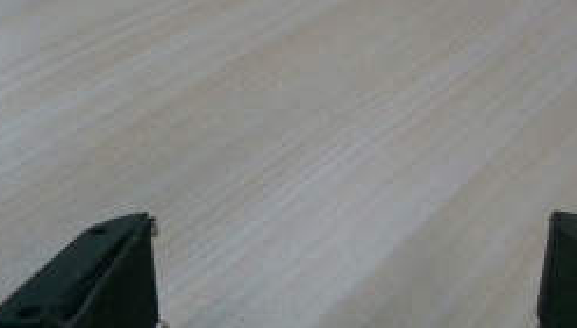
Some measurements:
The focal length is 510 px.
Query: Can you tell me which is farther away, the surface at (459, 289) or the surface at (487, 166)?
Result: The surface at (487, 166), I'd say.
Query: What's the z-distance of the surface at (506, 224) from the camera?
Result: About 140 mm from the camera.
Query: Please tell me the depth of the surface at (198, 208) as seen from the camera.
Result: It's about 136 mm away.
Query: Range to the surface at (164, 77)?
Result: The depth is 162 mm.
